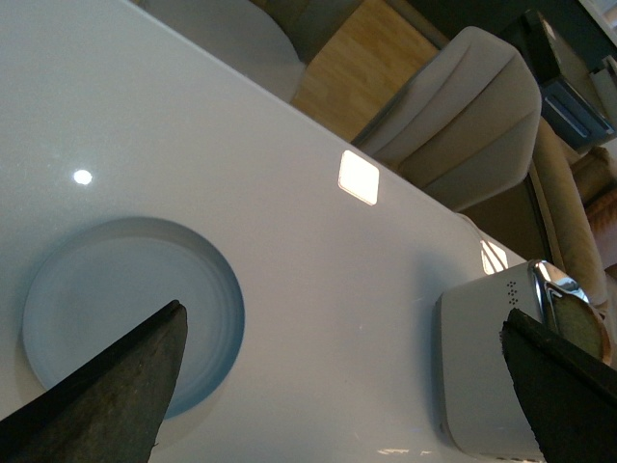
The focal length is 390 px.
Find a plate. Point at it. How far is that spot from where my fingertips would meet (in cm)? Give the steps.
Where the fingertips would meet: at (341, 317), depth ≈ 10.2 cm
Plate: at (125, 308), depth ≈ 36.7 cm
Ahead = object depth - fingertip depth = 36.7 - 10.2 = 26.5 cm
Right of the fingertips ≈ -18.3 cm
Down from the fingertips ≈ 4.7 cm
Straight-line distance = √(ahead² + right² + down²) = √(26.5² + (-18.3)² + 4.7²) = 32.5 cm
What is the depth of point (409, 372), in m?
0.554
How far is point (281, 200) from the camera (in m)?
0.557
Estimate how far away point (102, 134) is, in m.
0.439
